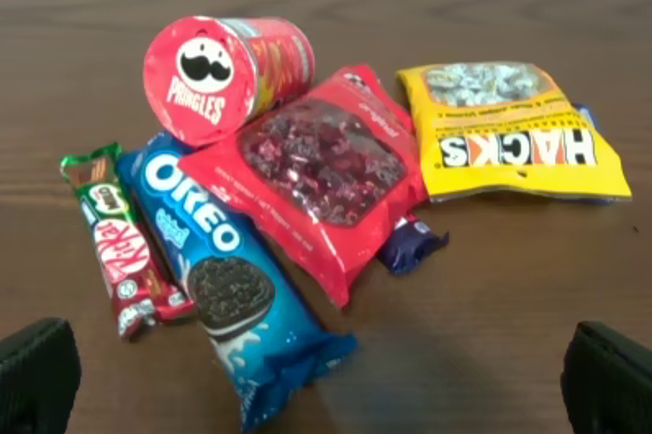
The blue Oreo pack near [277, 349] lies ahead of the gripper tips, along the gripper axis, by 9 centimetres.
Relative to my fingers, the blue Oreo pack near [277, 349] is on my left.
